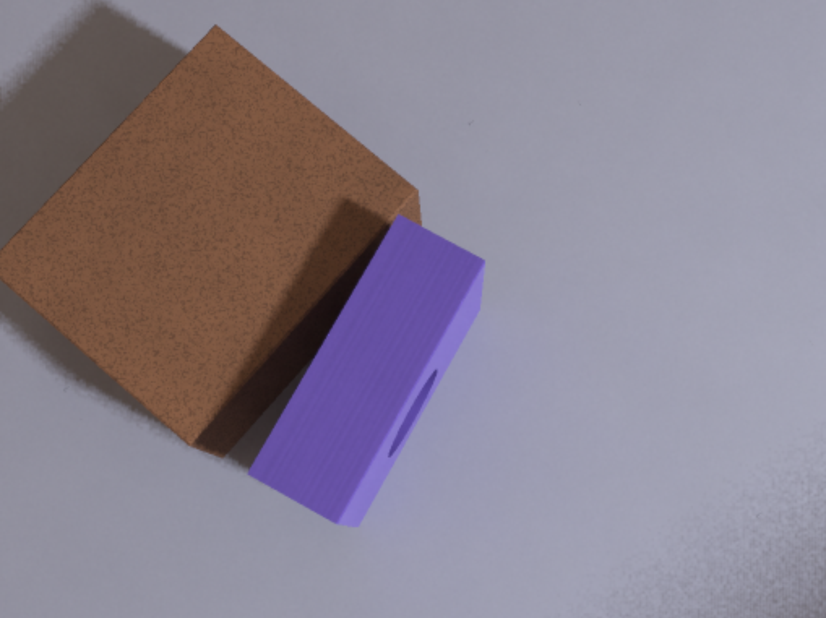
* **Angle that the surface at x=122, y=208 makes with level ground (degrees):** 0°
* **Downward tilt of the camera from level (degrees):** 77°
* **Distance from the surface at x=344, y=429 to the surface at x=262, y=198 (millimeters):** 84 mm
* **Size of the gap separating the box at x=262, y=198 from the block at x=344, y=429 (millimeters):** 5 mm
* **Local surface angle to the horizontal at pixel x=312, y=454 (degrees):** 0°
